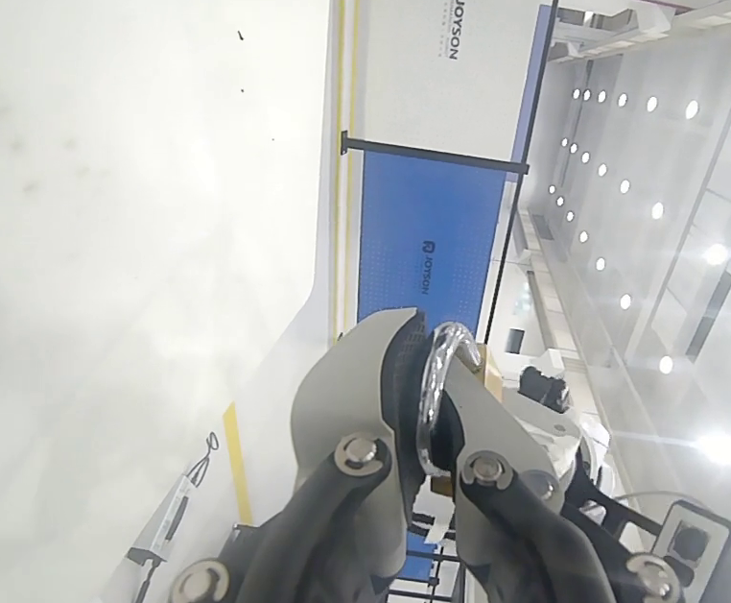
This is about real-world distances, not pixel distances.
Going straight from pixel column 482, row 151 to pixel column 593, row 359 covers 5.15 m.
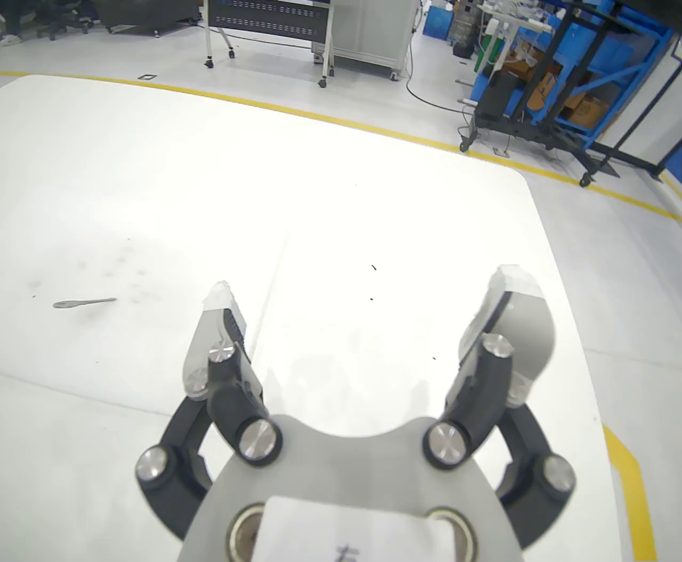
Going straight from the key at column 78, row 303 to pixel column 428, row 184 covers 0.43 m.
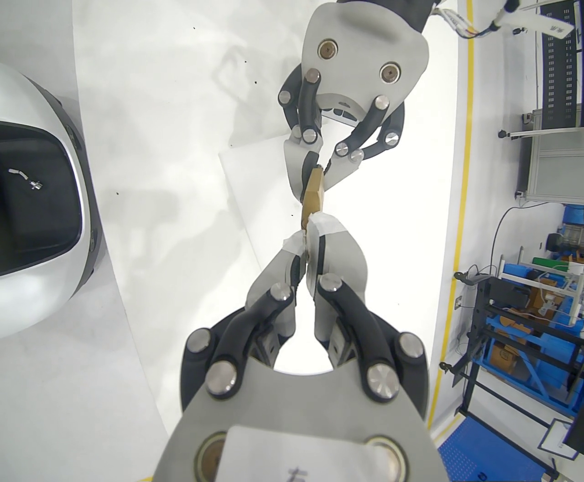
Going straight from pixel column 322, row 349 to pixel column 103, row 292 covers 0.91 m.
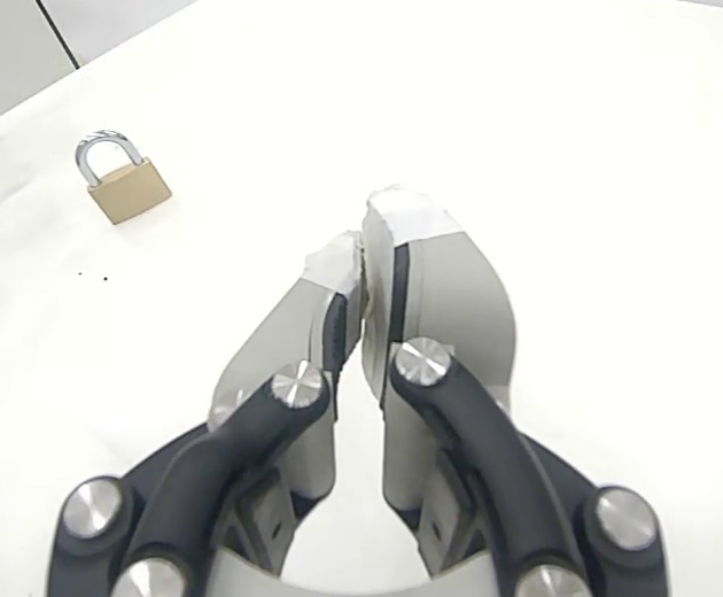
Going straight from the padlock at column 123, row 181 to pixel column 9, row 40 covers 2.61 m.
